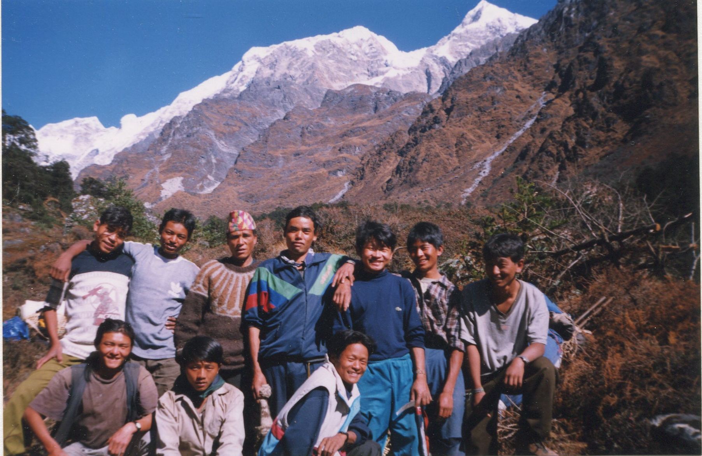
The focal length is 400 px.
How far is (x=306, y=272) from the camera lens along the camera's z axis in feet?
8.71

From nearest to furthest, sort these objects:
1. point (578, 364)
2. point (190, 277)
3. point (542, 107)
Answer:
point (190, 277)
point (578, 364)
point (542, 107)

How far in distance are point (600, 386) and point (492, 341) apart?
4.18 ft

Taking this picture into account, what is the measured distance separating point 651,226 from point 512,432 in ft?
8.30

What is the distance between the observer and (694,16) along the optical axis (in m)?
3.43

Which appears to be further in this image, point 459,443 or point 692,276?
point 692,276

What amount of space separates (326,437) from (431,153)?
256 ft

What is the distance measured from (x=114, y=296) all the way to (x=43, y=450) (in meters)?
1.09

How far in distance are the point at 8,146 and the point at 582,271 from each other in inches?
417

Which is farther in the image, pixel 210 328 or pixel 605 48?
pixel 605 48

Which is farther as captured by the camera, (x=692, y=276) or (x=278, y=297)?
(x=692, y=276)

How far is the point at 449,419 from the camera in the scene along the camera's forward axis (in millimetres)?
2508

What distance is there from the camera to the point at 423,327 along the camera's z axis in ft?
8.81

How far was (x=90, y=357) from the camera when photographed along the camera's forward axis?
253 cm

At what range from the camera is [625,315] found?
3662mm

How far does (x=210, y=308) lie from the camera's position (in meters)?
2.69

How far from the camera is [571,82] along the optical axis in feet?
207

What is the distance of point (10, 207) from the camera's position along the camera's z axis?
821 cm

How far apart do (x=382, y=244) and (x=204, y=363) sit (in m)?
1.32

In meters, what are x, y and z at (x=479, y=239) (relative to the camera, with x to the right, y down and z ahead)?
(1.68, 0.15, 5.20)

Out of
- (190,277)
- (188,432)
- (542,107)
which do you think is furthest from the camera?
(542,107)

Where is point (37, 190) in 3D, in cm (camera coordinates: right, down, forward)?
(-770, -91, 973)

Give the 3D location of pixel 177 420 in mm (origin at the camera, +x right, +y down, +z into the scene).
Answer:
(-1035, 1147, 2369)
